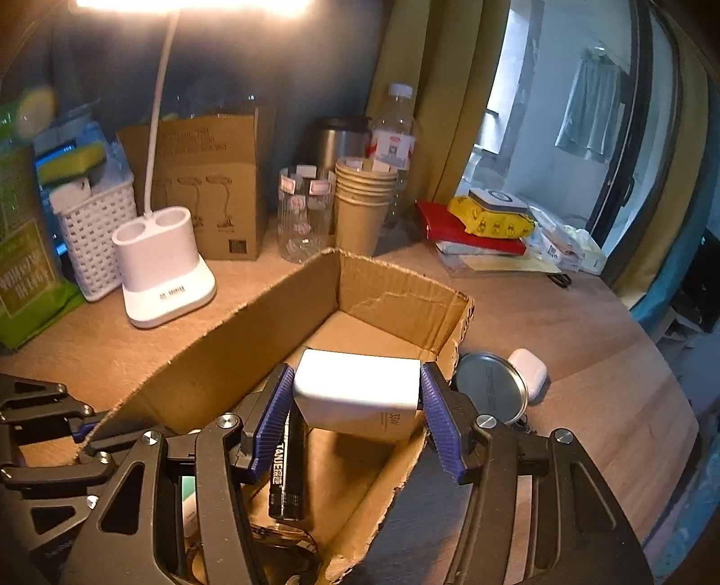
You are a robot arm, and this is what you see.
Please tell me the depth of the spot at pixel <424, 105> as seen from the camera. Tell me briefly.
Approximately 33.4 cm.
Please tell me the depth of the spot at pixel <128, 240> as seen from the camera. Tell me briefly.
Approximately 19.5 cm.
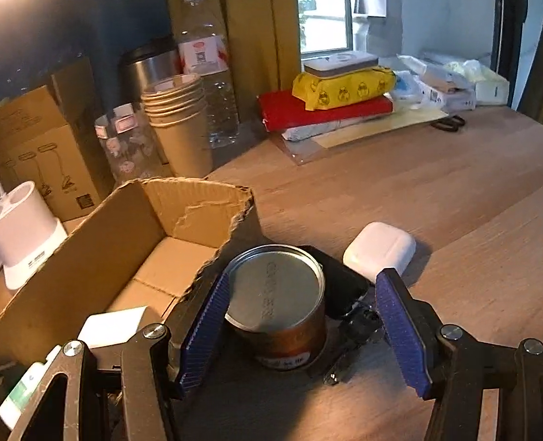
Please tell me the depth of the white earbud case located at <379, 248> as seen from the camera. Tell me briefly.
Approximately 20.5 cm.
Please tell me the depth of the wooden table located at <500, 217> as seen from the camera. Tell me briefly.
Approximately 22.2 cm.
